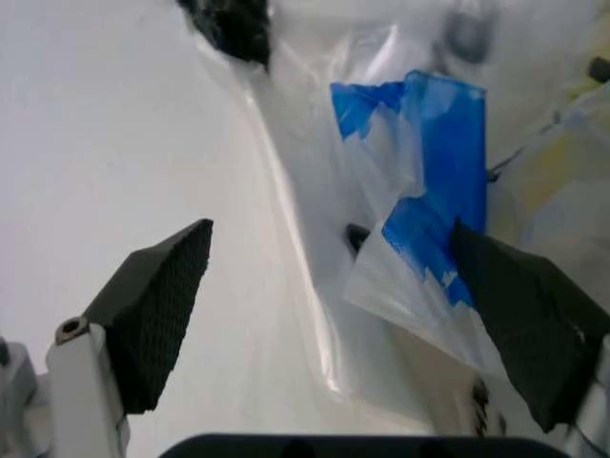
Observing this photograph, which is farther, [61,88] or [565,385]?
[61,88]

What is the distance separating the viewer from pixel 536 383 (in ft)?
0.280

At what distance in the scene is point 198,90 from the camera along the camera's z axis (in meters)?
0.211

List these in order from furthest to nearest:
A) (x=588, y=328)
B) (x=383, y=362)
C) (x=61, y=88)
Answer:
(x=61, y=88) > (x=383, y=362) > (x=588, y=328)

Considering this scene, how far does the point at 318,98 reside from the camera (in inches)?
8.49

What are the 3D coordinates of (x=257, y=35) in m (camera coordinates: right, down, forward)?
(-0.030, -0.097, 0.202)

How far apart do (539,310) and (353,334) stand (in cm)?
8.2

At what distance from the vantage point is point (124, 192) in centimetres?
20.2

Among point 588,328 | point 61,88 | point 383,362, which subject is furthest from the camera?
point 61,88

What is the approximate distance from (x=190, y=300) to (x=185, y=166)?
0.401 ft

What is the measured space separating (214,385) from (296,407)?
0.059 meters

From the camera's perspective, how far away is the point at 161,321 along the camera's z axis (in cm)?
8.7

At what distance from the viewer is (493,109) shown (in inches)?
8.18

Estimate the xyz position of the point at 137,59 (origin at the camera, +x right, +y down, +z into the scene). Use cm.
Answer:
(-11.0, -8.6, 20.4)

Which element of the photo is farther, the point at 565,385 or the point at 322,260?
the point at 322,260

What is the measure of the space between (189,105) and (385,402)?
0.182m

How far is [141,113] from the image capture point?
0.669 ft

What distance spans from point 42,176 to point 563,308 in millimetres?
262

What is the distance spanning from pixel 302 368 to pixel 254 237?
0.079 metres

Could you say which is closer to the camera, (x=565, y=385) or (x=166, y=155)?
(x=565, y=385)

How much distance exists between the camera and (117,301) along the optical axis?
76mm

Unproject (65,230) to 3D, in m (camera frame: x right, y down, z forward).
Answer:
(-0.152, -0.001, 0.196)

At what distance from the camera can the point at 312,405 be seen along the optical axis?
0.734ft
